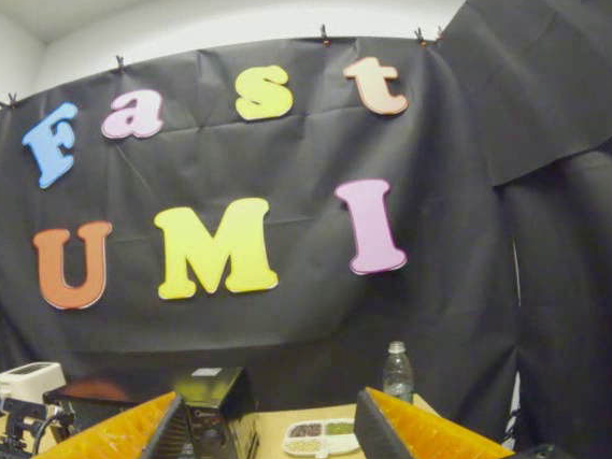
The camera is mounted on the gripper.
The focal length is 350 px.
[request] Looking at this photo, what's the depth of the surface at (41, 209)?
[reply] 966 millimeters
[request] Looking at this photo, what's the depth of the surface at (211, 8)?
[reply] 1318 millimeters
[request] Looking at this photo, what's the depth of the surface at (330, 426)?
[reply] 623 millimeters
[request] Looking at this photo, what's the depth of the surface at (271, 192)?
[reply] 1029 millimeters
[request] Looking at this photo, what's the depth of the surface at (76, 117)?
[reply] 1047 millimeters
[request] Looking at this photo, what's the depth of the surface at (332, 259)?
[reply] 959 millimeters
